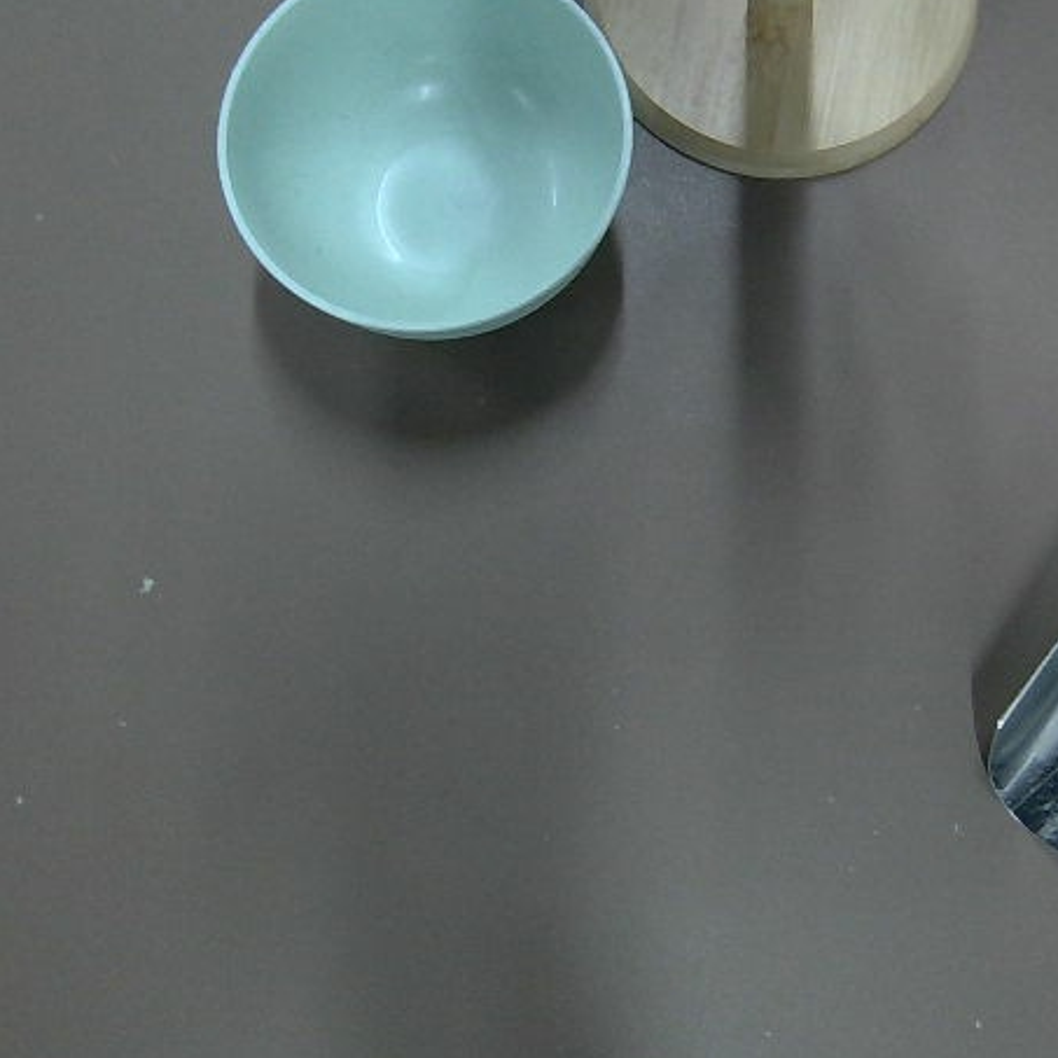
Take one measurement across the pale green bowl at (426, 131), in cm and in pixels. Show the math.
Actual size ≈ 13.3 cm
Opposite edges: (246, 50), (605, 229)
Size in the image = sqrt((605 - 246)^2 + (229 - 50)^2) = 401 px
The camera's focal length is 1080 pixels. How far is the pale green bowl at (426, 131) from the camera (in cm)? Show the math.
Depth = focal length * actual size / size in the image = 1080 * 13.3 / 401 = 35.8 cm
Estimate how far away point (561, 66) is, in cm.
37.1
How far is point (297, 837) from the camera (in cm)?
37.0
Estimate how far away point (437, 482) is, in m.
0.389
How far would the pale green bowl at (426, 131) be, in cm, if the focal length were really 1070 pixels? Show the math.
Depth = focal length * actual size / size in the image = 1070 * 13.3 / 401 = 35.5 cm
